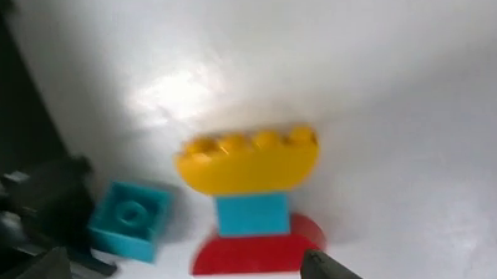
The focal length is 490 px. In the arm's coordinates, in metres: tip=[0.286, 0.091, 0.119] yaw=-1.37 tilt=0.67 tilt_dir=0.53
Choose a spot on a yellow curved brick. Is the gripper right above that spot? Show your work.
Yellow curved brick: at (264, 161)
Going straight down, the gripper lands at: (231, 203)
Error right in the image ≈ 0.014 m
Error up in the image ≈ 0.020 m
Image right, in the arm's axes = (cos(yaw), sin(yaw)) = (cos(-1.37), sin(-1.37)) = (0.199, -0.980)
Image up, in the arm's axes = (-sin(yaw), cos(yaw)) = (0.980, 0.199)
Move = error right × image right + error up × image up = 0.014 × (0.199, -0.980) + 0.020 × (0.980, 0.199) = (0.022, -0.010) m
New position = tip + move = (0.286, 0.091) + (0.022, -0.010) = (0.308, 0.081) m
Length of the move = √(0.022² + (-0.010)²) = 0.024 m
Lined up (within 0.02 m)? 0.024 ≥ 0.02, so no
